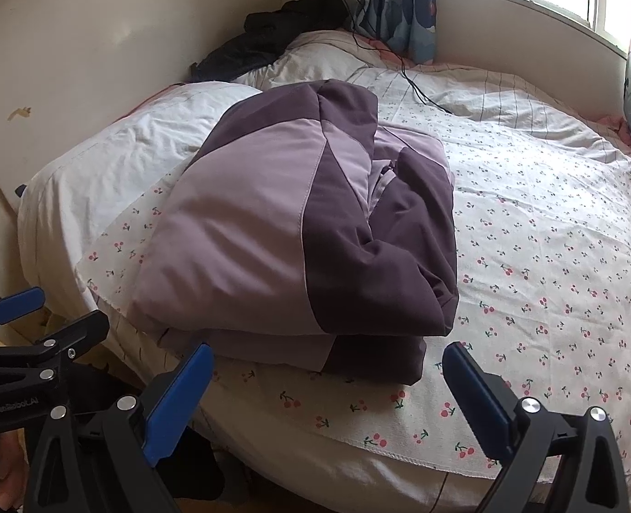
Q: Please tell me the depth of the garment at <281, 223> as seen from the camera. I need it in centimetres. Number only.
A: 16.1
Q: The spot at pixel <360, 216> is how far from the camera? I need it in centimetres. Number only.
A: 17.4
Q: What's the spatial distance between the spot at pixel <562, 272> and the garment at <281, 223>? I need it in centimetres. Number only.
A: 35.8
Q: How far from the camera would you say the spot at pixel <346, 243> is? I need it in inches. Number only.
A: 5.9
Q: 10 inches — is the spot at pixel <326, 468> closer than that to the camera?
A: Yes
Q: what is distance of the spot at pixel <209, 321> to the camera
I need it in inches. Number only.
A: 6.4
